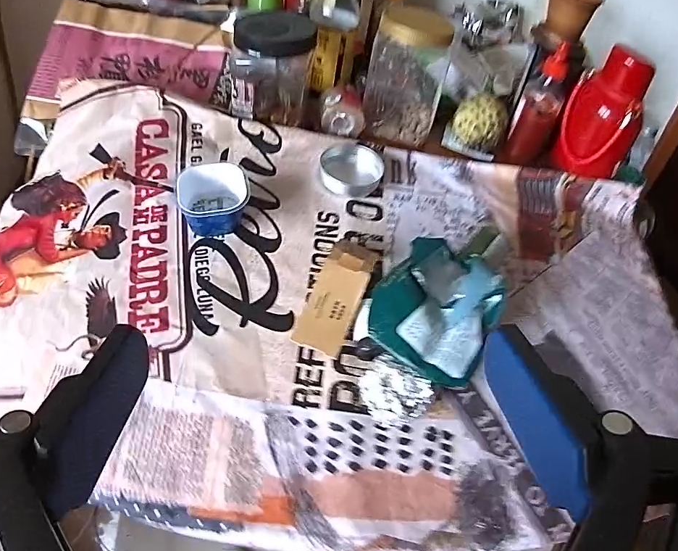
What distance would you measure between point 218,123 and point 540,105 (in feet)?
1.305

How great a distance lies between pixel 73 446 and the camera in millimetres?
72

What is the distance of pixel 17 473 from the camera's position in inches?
2.23

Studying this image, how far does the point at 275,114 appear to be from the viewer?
0.463m

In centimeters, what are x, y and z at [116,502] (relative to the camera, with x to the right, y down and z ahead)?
(-15.8, 17.3, 26.8)

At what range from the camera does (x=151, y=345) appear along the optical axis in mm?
344

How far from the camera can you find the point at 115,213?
1.351 ft

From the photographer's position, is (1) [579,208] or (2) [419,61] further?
(1) [579,208]

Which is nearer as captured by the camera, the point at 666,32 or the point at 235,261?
the point at 235,261

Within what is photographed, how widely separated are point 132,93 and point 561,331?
19.89 inches

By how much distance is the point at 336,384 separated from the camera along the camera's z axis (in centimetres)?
34.6

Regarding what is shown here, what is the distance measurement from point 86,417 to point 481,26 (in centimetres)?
76.7

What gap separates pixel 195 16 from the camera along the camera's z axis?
19.30 inches

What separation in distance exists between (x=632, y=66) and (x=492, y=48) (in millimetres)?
295

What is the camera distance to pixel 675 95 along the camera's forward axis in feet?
2.381

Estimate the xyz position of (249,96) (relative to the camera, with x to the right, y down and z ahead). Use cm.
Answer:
(-9.4, -18.7, 43.7)

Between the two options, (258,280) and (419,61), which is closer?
(258,280)

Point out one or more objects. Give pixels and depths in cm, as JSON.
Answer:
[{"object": "foil ball", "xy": [395, 388], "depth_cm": 31.4}, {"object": "red flask", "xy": [605, 119], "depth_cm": 44.3}, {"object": "crumpled green bag", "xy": [432, 314], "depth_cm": 33.5}, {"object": "blue cup", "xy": [211, 198], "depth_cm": 40.4}, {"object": "flat brown carton", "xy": [335, 299], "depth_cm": 35.8}, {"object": "round metal tin", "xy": [350, 167], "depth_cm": 48.8}]
